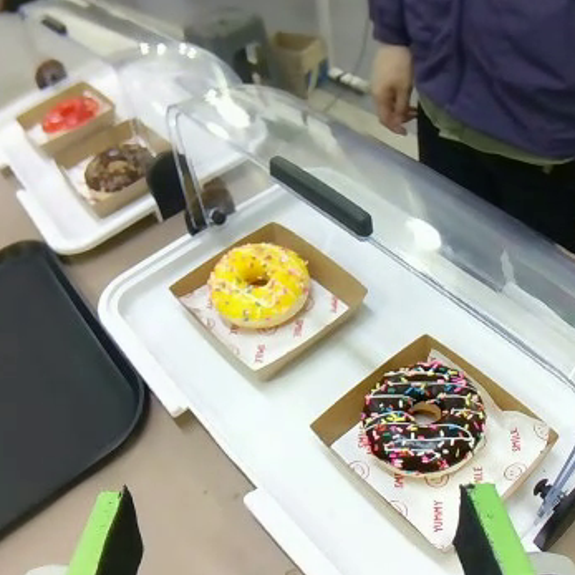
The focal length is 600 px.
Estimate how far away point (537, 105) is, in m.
0.61
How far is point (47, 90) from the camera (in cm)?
89.1
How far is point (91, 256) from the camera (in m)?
0.65
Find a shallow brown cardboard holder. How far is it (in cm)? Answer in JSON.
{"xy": [325, 272], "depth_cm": 56.1}
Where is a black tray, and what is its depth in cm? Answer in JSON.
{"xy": [9, 393], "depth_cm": 53.0}
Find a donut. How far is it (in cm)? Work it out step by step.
Location: (431, 390)
Endpoints: (367, 438), (481, 403)
Span in the image = √((481 − 367)² + (438 − 403)²) = 119 px
True span ≈ 8.9 cm
Distance from the camera = focal length × true span / span in the image = 600 × 8.9 / 119 = 44.9 cm
